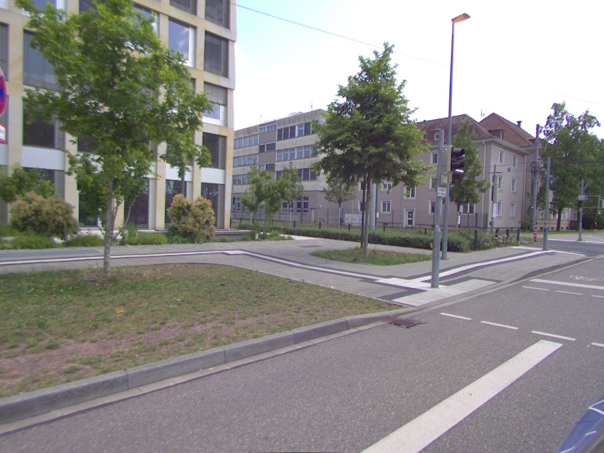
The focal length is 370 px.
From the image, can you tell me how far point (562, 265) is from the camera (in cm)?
1251

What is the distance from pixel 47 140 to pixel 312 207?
44099 mm

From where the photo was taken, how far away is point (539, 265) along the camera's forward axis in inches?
447

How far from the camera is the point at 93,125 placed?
7.70 metres

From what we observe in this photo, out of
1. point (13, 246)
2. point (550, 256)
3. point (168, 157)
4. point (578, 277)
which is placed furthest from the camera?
point (550, 256)

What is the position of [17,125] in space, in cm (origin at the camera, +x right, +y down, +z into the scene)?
(-1583, -543, 2069)

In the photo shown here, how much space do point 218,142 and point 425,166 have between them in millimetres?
19328

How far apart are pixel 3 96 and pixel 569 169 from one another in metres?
54.2

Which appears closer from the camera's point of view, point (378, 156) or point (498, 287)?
point (498, 287)

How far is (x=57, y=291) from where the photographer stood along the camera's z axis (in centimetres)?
661

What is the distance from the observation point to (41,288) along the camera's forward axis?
22.1 ft

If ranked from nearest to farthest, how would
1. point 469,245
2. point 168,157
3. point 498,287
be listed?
1. point 168,157
2. point 498,287
3. point 469,245

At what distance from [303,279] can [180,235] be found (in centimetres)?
941

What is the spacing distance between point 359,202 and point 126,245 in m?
44.2

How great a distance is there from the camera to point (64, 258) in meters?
10.5

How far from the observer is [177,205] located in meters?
16.7

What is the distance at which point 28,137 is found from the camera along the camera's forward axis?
839 inches

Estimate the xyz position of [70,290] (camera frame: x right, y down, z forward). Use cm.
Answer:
(-419, 112, 676)

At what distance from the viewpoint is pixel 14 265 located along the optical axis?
912 cm

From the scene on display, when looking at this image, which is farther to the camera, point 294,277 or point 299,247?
point 299,247

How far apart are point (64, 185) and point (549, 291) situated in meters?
24.6

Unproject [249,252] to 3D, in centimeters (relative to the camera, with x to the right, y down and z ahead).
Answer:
(-190, 92, 1362)

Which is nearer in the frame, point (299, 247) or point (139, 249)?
point (139, 249)
